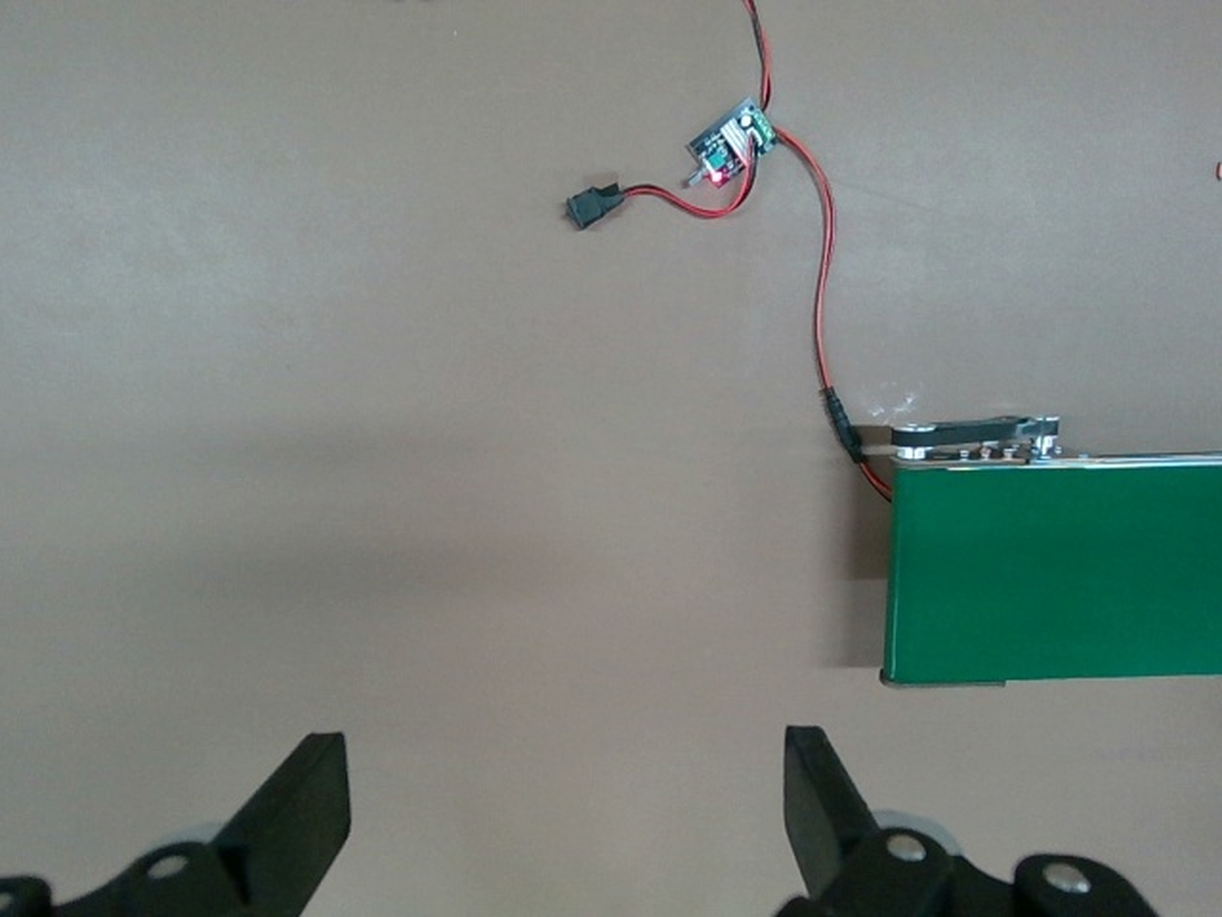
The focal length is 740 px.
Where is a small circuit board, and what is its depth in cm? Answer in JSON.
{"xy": [722, 148], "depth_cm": 49.0}
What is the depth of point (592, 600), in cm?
56.4
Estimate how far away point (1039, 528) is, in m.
0.480
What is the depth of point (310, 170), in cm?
49.9
